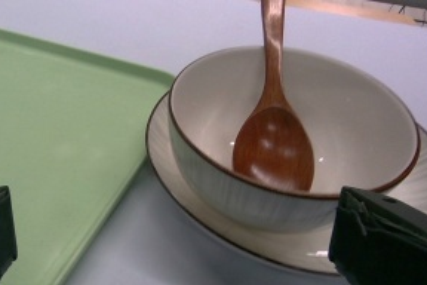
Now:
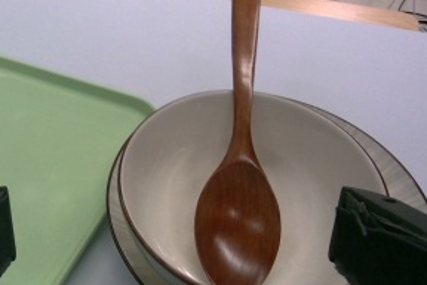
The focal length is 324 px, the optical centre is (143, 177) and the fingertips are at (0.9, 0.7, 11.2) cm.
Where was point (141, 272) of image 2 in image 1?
[185, 199]
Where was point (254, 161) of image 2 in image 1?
[286, 106]
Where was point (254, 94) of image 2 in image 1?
[283, 50]
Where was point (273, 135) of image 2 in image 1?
[301, 89]
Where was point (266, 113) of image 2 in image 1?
[296, 67]
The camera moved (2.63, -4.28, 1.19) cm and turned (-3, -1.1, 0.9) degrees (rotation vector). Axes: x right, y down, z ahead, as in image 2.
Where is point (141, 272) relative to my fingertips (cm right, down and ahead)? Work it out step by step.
Match in image 1: (185, 199)
Lens distortion: small
Without the rotation = (185, 199) rotated by (3, 1.1, -0.9) degrees = (191, 181)
Disparity in y = 181 − 272 = -91 px
Pixels from centre = 181 − 177 = 4 px
Depth = (focal length × move down − pixels from centre × move ahead) / disparity = (324 × (-4.28) − 4 × 1.19) / (-91) = (-1386.72 − 4.76) / (-91) = -1391.48 / (-91) = 15.3 cm
Right of the camera = (x − centre x) × depth / focal length = (141 − 143) × 15.3 / 324 = -0.1 cm
Down from the camera = (y − centre y) × depth / focal length = (272 − 177) × 15.3 / 324 = 4.5 cm
From the fingertips = (right, down, depth) − fingertips = (-0.1, 4.5, 15.3) − (0.9, 0.7, 11.2) = (-1.0, 3.8, 4.1) cm
Between the fingers? no
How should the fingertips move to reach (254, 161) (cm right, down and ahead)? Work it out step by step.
Match in image 1: (286, 106)
Lens distortion: small
Without the rotation = (286, 106) rotated by (3, 1.1, -0.9) degrees = (294, 85)
Disparity in y = 85 − 161 = -76 px
Pixels from centre = 85 − 177 = -92 px
Depth = (focal length × move down − pixels from centre × move ahead) / disparity = (324 × (-4.28) − (-92) × 1.19) / (-76) = (-1386.72 − (-109.48)) / (-76) = -1277.24 / (-76) = 16.8 cm
Right of the camera = (x − centre x) × depth / focal length = (254 − 143) × 16.8 / 324 = 5.8 cm
Down from the camera = (y − centre y) × depth / focal length = (161 − 177) × 16.8 / 324 = -0.8 cm
From the fingertips = (right, down, depth) − fingertips = (5.8, -0.8, 16.8) − (0.9, 0.7, 11.2) = (4.9, -1.5, 5.6) cm
Between the fingers? no
